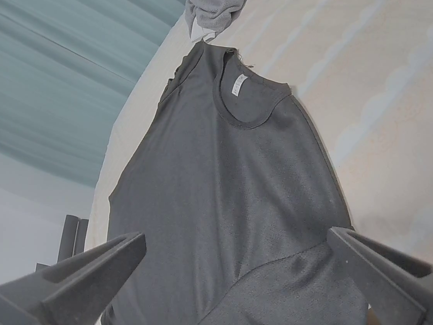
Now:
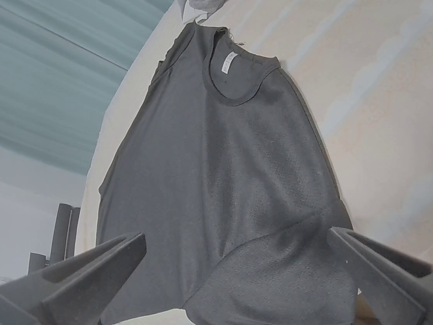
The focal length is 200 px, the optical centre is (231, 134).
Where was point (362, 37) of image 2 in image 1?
[370, 65]
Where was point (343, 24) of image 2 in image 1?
[351, 51]
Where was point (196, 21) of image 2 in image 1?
[204, 39]
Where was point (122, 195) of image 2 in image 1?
[133, 211]
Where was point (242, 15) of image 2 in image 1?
[251, 36]
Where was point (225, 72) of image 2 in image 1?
[235, 94]
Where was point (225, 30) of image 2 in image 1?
[234, 51]
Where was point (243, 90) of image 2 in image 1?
[254, 114]
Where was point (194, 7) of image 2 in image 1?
[202, 26]
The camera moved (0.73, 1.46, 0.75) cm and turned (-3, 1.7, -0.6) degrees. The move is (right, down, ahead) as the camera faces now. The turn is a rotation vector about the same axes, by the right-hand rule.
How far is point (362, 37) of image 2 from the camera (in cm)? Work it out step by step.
Same point in image 1: (370, 65)
Lens distortion: too large to triangulate
Depth by eye ≈ 13.4 cm
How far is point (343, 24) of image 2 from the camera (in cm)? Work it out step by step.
Same point in image 1: (351, 51)
Lens distortion: too large to triangulate
Depth by eye ≈ 15.2 cm
